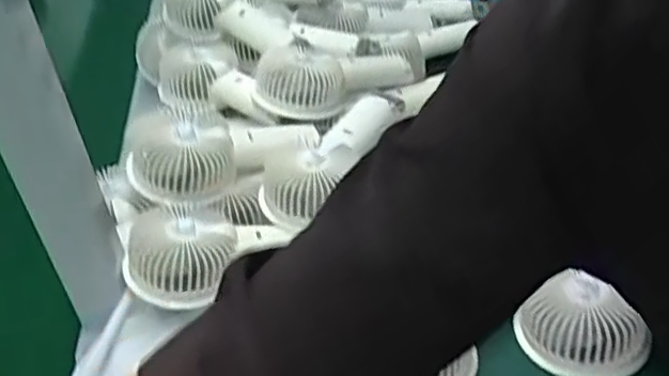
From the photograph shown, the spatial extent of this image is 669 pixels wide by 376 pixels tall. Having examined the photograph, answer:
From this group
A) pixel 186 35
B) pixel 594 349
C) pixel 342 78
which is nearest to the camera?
pixel 594 349

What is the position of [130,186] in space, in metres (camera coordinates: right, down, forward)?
(-0.172, -0.001, 0.608)

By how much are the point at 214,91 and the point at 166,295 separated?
0.770 ft

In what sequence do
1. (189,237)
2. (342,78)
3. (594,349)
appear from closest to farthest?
1. (594,349)
2. (189,237)
3. (342,78)

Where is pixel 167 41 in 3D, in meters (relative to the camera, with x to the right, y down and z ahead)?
(-0.176, -0.155, 0.756)

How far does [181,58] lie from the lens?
70.3 cm

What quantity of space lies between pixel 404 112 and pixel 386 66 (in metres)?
0.075

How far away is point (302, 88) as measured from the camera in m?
0.637

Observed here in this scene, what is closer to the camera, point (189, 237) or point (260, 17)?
point (189, 237)

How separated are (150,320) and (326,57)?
288mm

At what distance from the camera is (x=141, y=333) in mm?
528

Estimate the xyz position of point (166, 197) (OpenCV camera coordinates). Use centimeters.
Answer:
(-13.4, 0.7, 57.1)

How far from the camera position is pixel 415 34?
777 mm

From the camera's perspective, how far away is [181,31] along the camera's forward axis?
2.410 feet

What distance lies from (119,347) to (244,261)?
0.265 metres

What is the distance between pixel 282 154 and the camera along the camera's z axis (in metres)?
0.582

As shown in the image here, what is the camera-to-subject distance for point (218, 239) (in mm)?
541

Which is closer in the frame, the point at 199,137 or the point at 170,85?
the point at 199,137

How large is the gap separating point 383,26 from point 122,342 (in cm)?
45.0

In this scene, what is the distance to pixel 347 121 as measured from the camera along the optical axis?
61.5 cm

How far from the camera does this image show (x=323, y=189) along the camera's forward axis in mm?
561

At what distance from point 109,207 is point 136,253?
0.260ft

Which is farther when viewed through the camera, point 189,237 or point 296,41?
point 296,41
